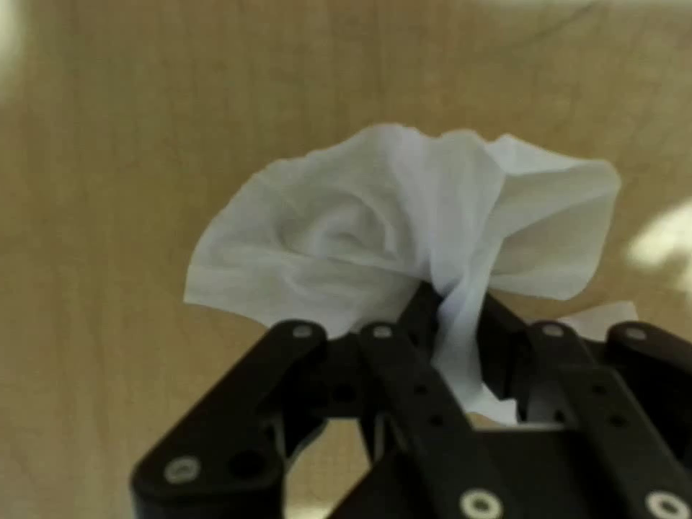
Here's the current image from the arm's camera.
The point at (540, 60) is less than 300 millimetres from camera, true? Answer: Yes.
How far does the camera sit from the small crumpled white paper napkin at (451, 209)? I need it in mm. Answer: 143 millimetres or so.
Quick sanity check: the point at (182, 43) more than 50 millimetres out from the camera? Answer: Yes.
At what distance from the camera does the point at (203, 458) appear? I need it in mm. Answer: I'd estimate 87 millimetres.
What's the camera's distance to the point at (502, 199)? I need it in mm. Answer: It's about 145 millimetres away.
